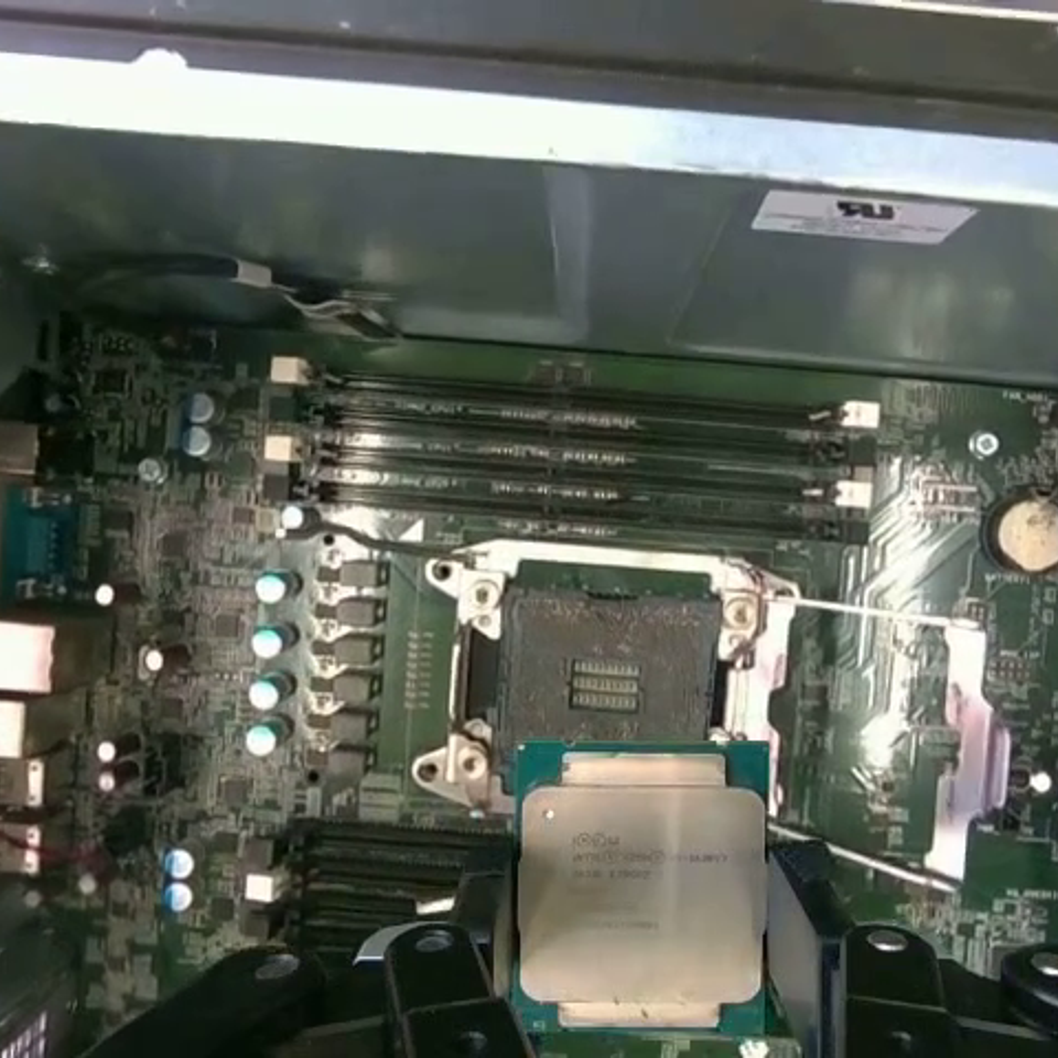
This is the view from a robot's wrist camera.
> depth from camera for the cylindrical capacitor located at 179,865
Maybe 9.3 inches.
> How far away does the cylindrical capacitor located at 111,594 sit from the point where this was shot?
About 9.0 inches.
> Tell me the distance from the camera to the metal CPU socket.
It's about 6.0 inches away.
